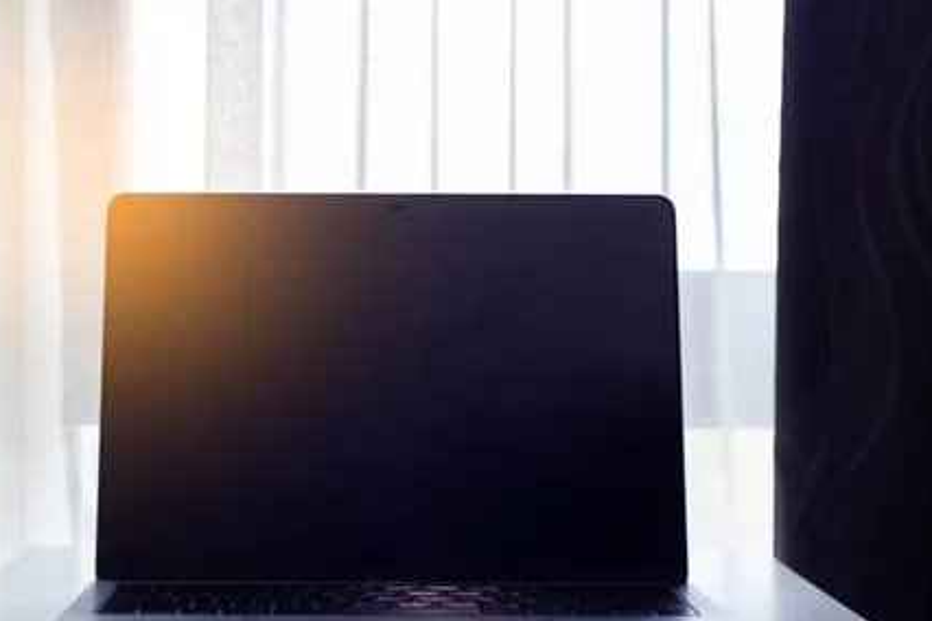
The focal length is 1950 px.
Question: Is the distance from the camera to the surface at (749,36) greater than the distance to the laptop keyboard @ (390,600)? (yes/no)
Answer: Yes

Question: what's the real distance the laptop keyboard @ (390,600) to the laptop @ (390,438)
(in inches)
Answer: Approx. 3.5 inches

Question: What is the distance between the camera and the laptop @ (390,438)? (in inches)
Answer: Approx. 38.4 inches

